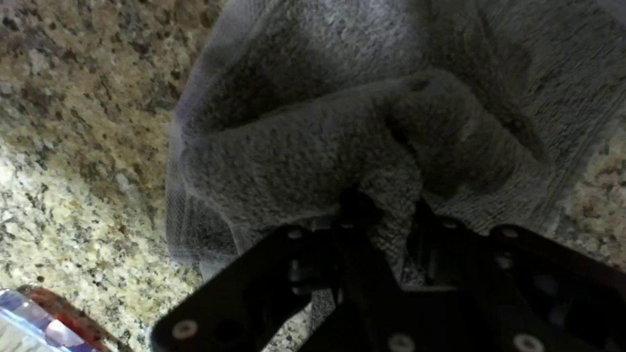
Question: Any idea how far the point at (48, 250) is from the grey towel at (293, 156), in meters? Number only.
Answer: 0.20

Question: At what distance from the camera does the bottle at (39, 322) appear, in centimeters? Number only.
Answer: 24

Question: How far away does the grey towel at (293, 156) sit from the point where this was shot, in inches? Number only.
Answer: 6

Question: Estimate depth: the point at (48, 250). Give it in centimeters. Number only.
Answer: 24

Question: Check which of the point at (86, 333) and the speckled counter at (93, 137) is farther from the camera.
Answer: point at (86, 333)

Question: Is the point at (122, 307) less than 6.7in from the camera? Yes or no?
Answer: no

